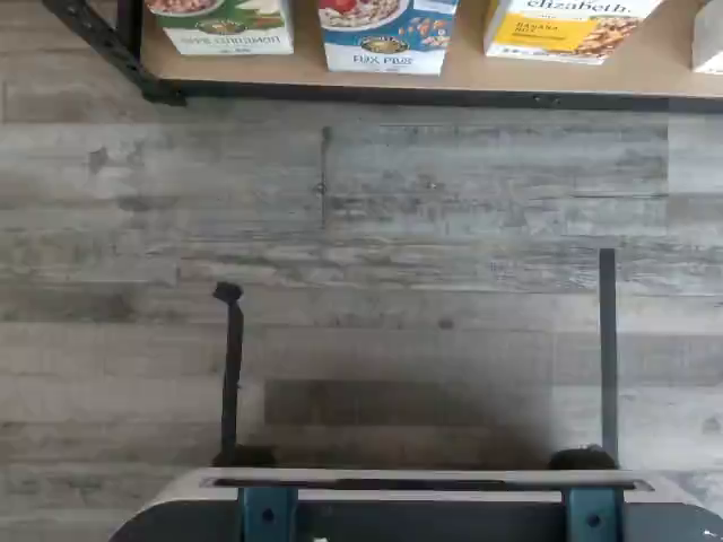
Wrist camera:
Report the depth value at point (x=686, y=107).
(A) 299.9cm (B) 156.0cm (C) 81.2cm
(C) 81.2cm
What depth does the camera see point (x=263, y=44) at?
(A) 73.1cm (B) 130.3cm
(A) 73.1cm
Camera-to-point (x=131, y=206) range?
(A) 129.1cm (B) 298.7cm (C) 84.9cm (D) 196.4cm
(C) 84.9cm
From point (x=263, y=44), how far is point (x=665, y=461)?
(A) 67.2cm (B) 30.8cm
(A) 67.2cm
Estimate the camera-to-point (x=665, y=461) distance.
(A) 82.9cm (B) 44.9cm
(A) 82.9cm
